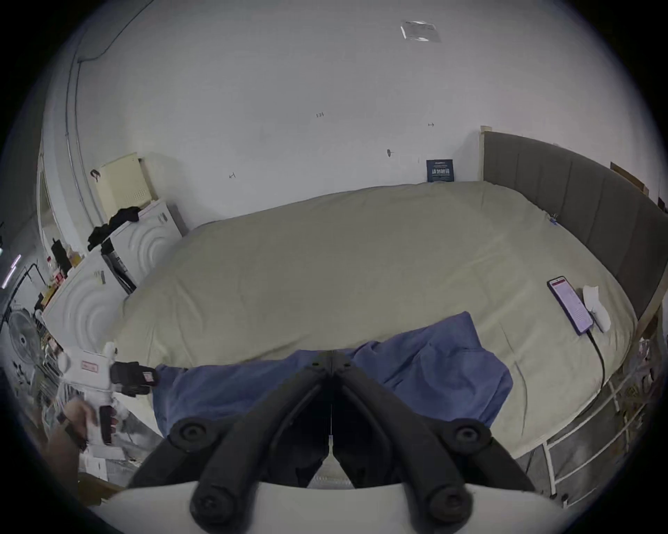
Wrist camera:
Input: Looking at this photo, what's the depth of the surface at <356, 177> (inches)? Number only.
Output: 42.4
Input: Tell me how far it is between the surface at <265, 268> and the surface at <454, 409>. Report lengths in inches. Number only.
Output: 22.0
Input: As seen in the photo, which lies farther from the camera: the surface at <265, 268> or the surface at <472, 275>?
Output: surface at <265, 268>
Input: 5 in — is the surface at <435, 362> closer than that to the camera? True or false?
Output: false
Input: What distance separates the surface at <435, 362> from the surface at <472, 275> (inches)? Number only.
Output: 10.5
Input: Which of these two is further from the camera: the surface at <424, 355>, the surface at <454, 409>?
Output: surface at <424, 355>
Input: How far into the scene is the surface at <354, 159>, counting from the camera (inches)? Number only.
Output: 39.9
Input: How distant is the surface at <354, 159> from the surface at <424, 355> (inches)? Number only.
Output: 42.2
